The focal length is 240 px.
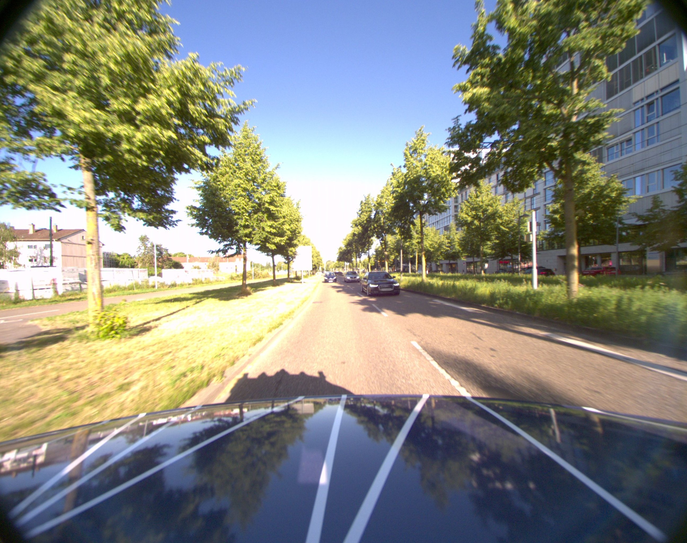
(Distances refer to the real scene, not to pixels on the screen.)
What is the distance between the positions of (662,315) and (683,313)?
0.23m

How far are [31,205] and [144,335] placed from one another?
12.6 feet

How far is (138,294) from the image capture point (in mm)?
18847

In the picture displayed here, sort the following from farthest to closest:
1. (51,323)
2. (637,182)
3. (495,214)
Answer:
(637,182), (495,214), (51,323)

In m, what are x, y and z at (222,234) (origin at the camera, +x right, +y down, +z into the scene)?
(-7.20, -2.32, 14.17)

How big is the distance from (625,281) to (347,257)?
2145 inches

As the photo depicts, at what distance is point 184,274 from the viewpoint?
29823 mm

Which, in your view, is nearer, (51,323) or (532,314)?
(532,314)

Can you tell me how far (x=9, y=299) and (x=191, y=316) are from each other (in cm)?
1134

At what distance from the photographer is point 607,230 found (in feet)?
80.3

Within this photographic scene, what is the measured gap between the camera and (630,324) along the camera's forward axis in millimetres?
4730

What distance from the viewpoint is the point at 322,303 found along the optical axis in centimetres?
1314

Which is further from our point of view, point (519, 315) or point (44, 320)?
point (44, 320)

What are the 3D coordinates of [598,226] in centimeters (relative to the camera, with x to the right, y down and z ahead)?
(2683, -504, 2555)

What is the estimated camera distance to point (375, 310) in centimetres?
1009

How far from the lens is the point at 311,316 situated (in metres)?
9.38

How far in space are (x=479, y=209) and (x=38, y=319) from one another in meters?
33.0

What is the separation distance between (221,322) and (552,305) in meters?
10.4

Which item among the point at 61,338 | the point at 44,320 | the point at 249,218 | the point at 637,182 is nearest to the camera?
the point at 61,338

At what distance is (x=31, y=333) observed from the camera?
285 inches

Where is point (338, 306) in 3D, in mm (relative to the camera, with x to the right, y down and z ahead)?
(-289, 1522, 11541)

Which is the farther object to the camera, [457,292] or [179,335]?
[457,292]

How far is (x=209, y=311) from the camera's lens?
10928mm
